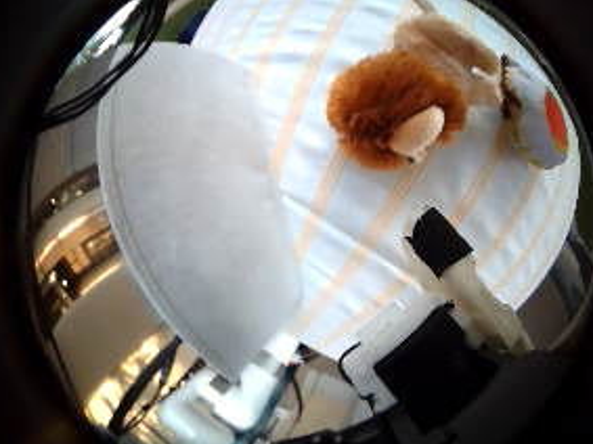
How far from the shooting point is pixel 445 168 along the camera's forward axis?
10.1 centimetres

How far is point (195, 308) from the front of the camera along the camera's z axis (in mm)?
96

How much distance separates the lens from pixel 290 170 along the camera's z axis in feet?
0.57

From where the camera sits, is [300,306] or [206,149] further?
[300,306]

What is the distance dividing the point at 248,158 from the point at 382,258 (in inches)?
6.99

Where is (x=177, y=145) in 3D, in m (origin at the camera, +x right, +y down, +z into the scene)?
(-0.083, -0.053, 0.089)

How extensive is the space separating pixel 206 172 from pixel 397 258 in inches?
7.82

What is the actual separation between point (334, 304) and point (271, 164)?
216 millimetres

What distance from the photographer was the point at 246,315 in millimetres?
137

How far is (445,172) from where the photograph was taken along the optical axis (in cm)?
10.2

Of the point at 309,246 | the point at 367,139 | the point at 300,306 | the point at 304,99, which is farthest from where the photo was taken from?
the point at 300,306

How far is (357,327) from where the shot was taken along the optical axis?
0.22m

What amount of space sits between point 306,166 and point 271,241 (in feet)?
0.30

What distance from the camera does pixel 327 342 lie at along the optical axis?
0.27 meters

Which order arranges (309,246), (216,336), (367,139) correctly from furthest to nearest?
(309,246)
(216,336)
(367,139)

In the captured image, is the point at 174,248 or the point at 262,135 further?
the point at 262,135

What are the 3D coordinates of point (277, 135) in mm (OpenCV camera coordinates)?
(-22, -96, 164)

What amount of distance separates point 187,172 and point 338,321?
282 millimetres

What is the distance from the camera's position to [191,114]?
0.10 m

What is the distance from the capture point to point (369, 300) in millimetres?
187

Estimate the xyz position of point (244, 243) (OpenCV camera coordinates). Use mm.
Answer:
(-49, 20, 144)

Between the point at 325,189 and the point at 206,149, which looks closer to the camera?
the point at 206,149

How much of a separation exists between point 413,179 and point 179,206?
187 millimetres
